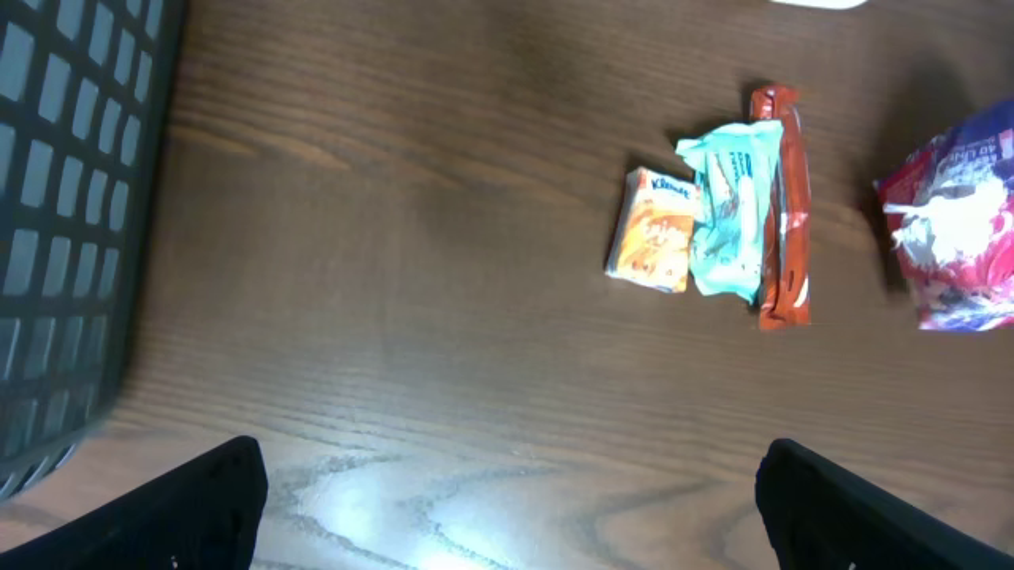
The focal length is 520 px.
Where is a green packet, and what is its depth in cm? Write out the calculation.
Location: (731, 157)
Edges: (709, 293), (731, 125)
Size in pixels = √((731 − 709)² + (293 − 125)²) = 169 px
Actual size ≈ 11.3 cm
Distance from the camera = focal length × actual size ÷ size in pixels = 520 × 11.3 ÷ 169 = 34.8 cm
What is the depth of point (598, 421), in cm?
35.5
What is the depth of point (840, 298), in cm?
38.6
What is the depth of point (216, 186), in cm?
32.9
